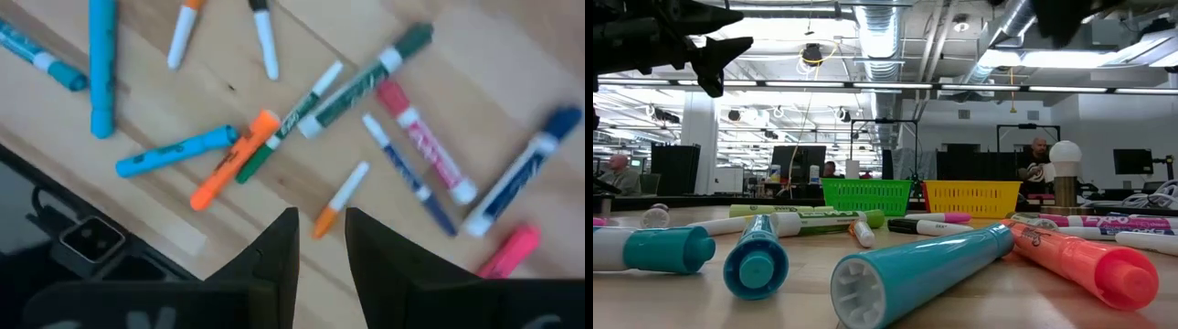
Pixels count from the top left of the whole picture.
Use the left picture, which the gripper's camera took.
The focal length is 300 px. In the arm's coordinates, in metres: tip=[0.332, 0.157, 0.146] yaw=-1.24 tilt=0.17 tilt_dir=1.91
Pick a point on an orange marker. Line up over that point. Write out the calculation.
Orange marker: at (232, 174)
Going straight down, the gripper lands at: (337, 125)
Error right in the image: about -0.089 m
Error up in the image: about -0.044 m
Image right, in the arm's axes = (cos(yaw), sin(yaw)) = (cos(-1.24), sin(-1.24)) = (0.325, -0.946)
Image up, in the arm's axes = (-sin(yaw), cos(yaw)) = (0.946, 0.325)
Move = error right * image right + error up * image up = -0.089 * (0.325, -0.946) + (-0.044) * (0.946, 0.325) = (-0.071, 0.070) m
Goal = tip + move = (0.332, 0.157) + (-0.071, 0.070) = (0.261, 0.227) m
Length of the move = sqrt((-0.071)^2 + 0.070^2) = 0.100 m
Lined up to begin with (within 0.02 m)? 0.100 >= 0.02, so no
